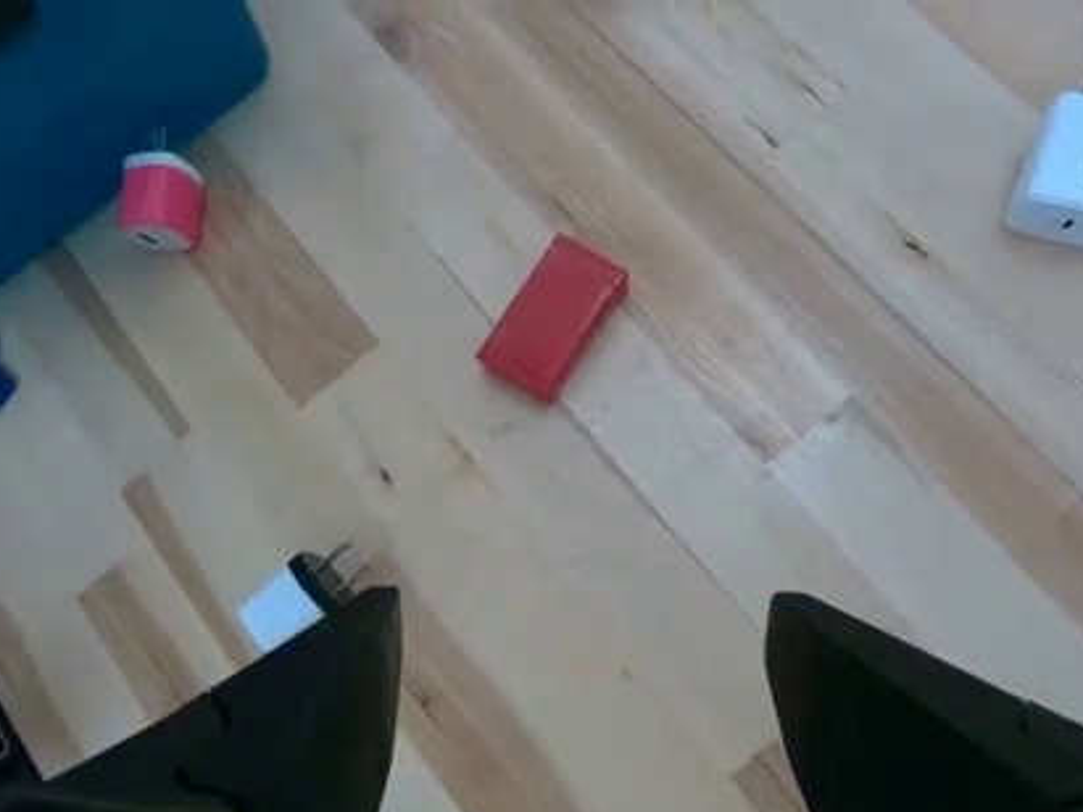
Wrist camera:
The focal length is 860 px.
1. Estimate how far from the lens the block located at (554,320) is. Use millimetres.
345 mm
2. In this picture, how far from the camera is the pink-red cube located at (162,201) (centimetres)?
37.8 cm
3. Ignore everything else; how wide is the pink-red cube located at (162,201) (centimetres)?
3.7 cm
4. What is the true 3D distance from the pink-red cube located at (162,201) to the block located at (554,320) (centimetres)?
18.5 cm
